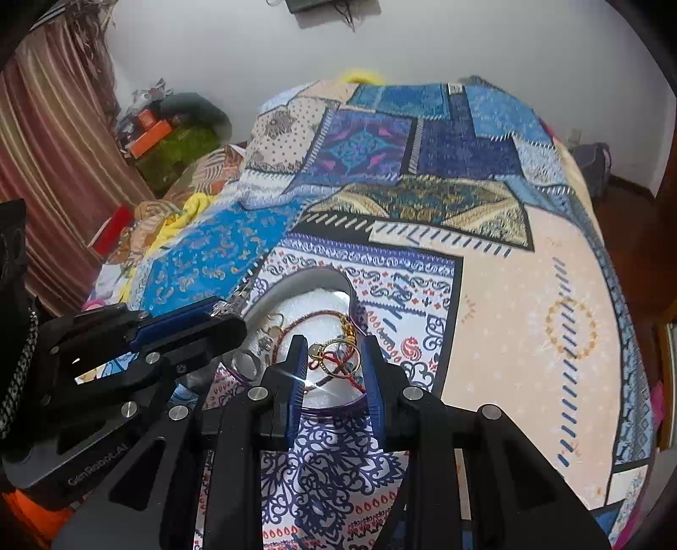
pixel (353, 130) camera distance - 47 centimeters.
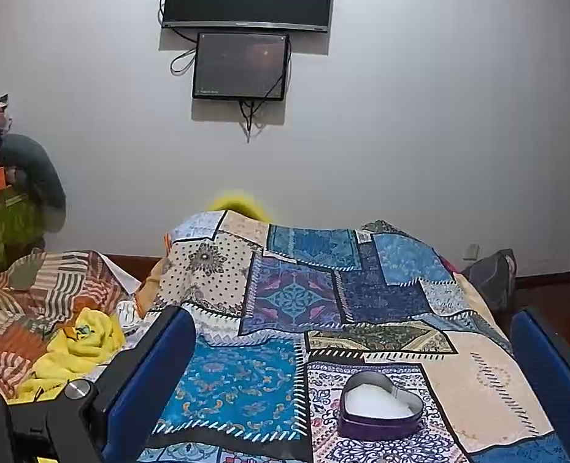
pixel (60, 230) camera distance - 171 centimeters.
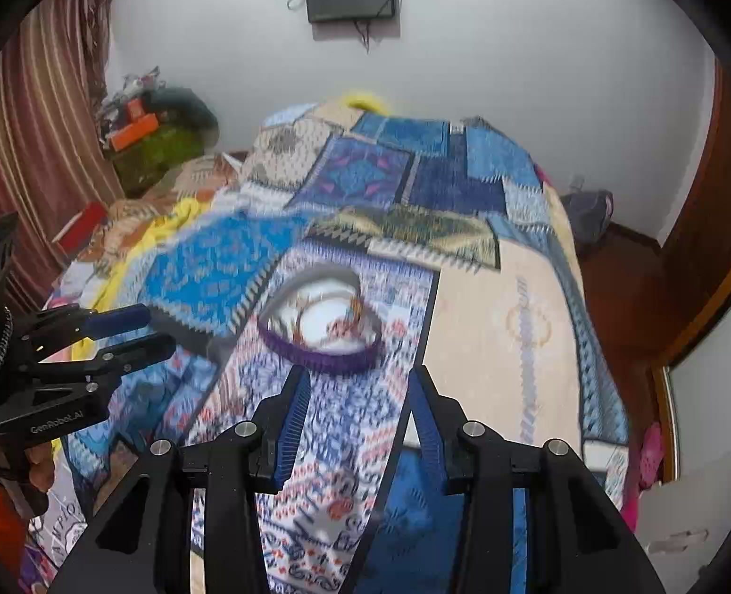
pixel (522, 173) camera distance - 57 centimeters.
